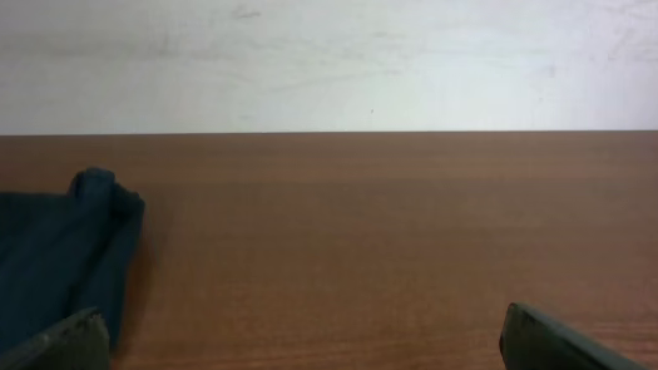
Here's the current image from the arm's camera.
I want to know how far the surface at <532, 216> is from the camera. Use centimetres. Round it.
45

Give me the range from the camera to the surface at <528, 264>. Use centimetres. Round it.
38

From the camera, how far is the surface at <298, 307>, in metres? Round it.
0.32

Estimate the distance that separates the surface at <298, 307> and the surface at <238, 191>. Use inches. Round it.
8

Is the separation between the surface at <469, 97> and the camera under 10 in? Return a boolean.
False

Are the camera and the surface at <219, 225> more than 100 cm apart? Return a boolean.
False

